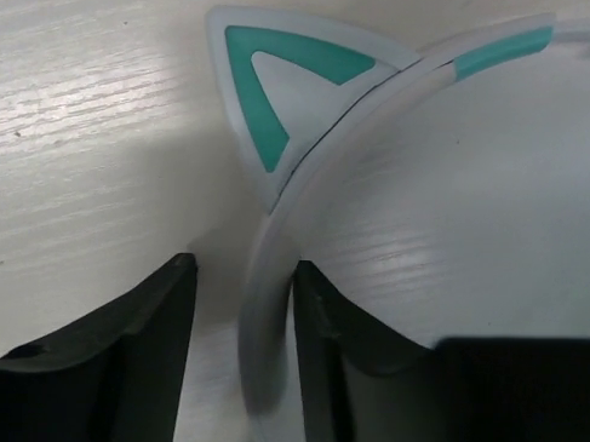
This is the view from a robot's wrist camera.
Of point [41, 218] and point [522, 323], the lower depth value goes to point [41, 218].
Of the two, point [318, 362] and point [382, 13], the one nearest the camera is point [318, 362].
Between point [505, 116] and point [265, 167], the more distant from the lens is point [505, 116].
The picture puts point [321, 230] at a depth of 15.2 centimeters.
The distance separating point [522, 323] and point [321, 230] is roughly 8.3 centimeters.
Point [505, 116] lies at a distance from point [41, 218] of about 14.6 centimeters.
